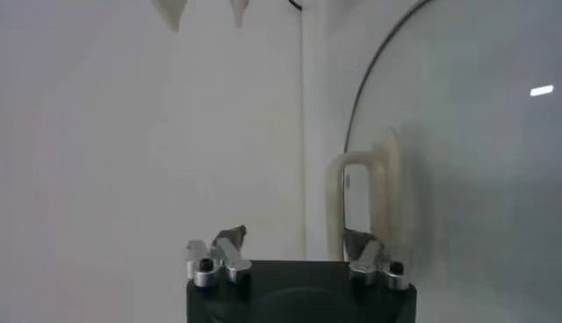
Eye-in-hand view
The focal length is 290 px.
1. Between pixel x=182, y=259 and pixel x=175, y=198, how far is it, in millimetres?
109
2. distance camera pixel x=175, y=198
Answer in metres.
0.516
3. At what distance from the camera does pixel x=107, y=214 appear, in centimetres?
50.4
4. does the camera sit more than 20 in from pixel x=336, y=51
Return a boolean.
False
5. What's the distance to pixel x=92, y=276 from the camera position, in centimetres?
50.1
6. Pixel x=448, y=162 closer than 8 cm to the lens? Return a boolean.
False
